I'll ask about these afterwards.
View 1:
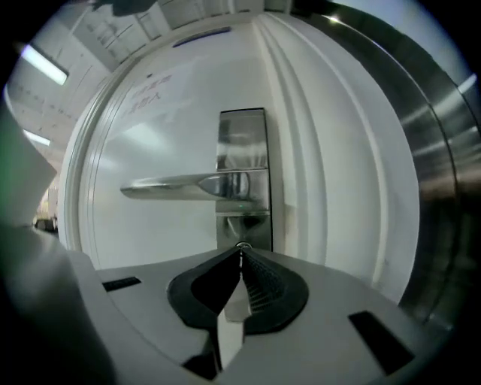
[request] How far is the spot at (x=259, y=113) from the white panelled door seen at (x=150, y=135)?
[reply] About 20.7cm
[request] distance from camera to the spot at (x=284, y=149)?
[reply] About 12.9cm
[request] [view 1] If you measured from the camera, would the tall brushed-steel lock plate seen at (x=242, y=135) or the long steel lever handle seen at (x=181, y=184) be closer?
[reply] The long steel lever handle
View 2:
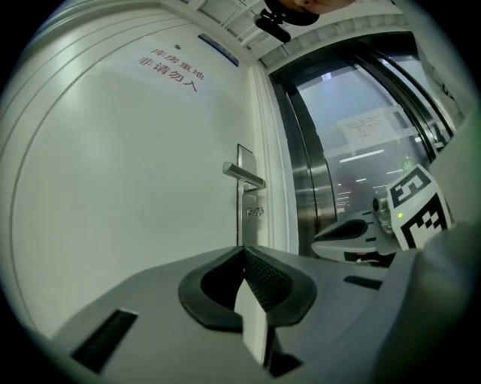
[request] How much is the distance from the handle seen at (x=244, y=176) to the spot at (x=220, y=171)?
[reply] About 7.1cm
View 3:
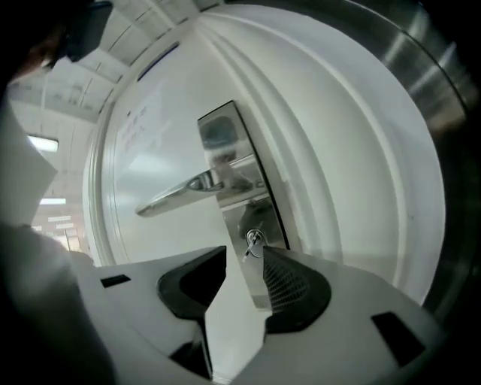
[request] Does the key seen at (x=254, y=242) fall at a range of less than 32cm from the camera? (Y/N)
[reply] Y
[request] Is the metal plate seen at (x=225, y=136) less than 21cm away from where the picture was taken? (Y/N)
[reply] Y
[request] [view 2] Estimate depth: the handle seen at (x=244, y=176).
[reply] About 21.1cm
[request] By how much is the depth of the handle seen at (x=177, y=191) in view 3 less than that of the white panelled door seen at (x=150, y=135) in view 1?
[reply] 8.5cm
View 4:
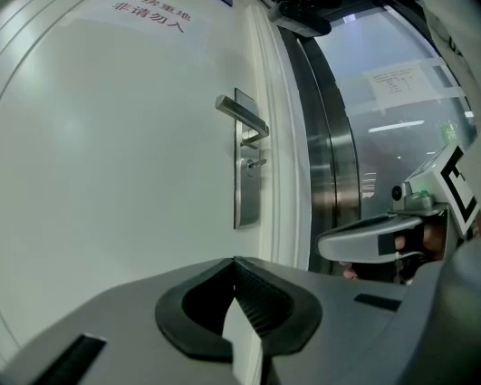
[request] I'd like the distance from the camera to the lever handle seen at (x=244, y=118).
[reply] About 21.1cm
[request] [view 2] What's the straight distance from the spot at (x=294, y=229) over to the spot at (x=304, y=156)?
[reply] About 44.7cm
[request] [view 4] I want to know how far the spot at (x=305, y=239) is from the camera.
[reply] About 46.8cm
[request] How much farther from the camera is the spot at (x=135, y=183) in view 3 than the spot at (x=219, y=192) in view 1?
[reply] 14.5cm
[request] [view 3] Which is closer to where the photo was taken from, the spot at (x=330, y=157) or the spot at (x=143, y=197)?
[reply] The spot at (x=330, y=157)
